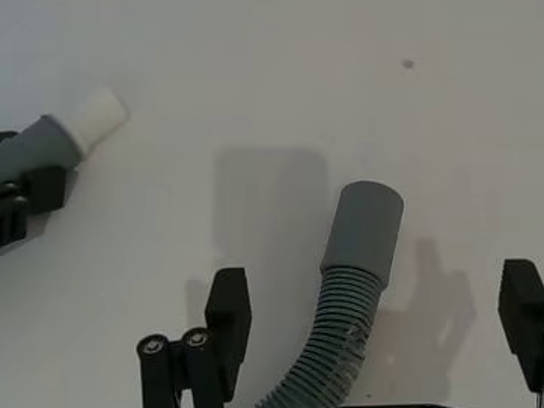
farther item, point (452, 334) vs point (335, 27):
Point (335, 27).
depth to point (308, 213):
11 inches.
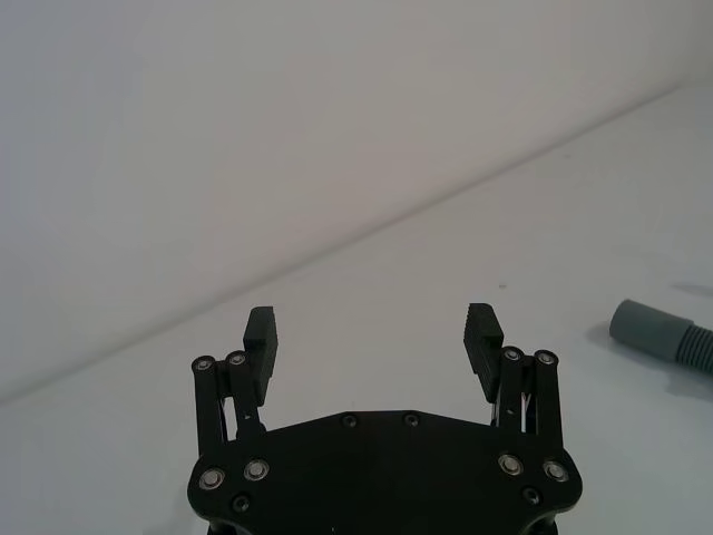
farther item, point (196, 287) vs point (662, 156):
Point (662, 156).
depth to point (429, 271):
17 inches.
